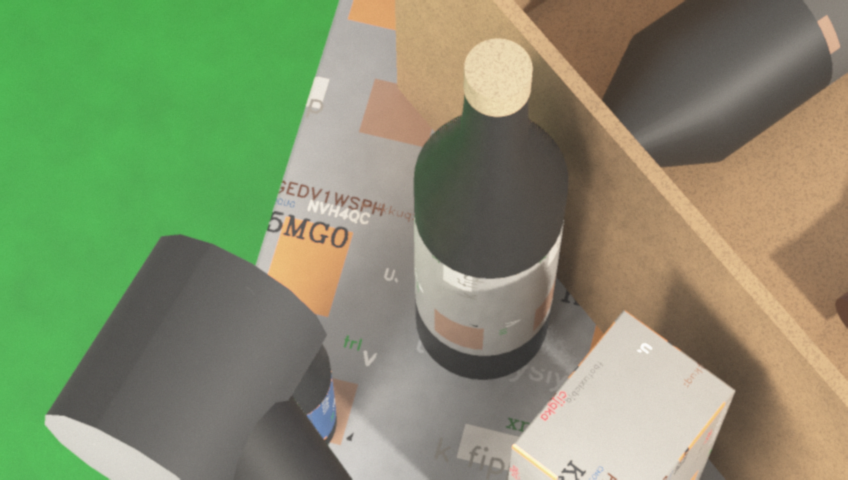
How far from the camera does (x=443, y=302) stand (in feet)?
3.59

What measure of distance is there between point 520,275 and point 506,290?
0.02 meters

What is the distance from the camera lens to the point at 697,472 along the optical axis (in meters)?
1.09

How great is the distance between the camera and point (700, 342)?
1061mm

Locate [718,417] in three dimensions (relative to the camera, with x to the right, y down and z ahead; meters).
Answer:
(0.141, 0.085, 1.002)

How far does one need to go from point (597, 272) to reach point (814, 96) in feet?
0.68

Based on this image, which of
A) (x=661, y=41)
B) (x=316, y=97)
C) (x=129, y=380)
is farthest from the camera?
(x=316, y=97)

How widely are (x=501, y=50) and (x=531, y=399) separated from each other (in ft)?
1.01

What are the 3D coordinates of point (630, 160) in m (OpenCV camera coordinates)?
(0.098, -0.038, 0.995)

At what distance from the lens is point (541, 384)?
118.1cm

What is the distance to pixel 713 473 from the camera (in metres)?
1.16

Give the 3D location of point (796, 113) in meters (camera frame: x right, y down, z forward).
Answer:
(0.221, -0.075, 1.245)

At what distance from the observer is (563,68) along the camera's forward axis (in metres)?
1.01

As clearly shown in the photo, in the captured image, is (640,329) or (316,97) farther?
(316,97)

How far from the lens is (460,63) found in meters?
1.13

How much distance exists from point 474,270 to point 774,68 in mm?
244

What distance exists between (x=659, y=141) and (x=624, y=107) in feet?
0.09

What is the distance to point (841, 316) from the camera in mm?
1171

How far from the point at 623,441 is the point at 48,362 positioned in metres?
1.24

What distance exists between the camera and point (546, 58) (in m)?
1.01

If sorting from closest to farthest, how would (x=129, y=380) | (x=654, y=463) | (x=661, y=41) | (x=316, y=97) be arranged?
(x=129, y=380) → (x=654, y=463) → (x=661, y=41) → (x=316, y=97)

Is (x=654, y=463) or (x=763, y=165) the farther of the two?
(x=763, y=165)

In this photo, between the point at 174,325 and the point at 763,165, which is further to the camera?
the point at 763,165
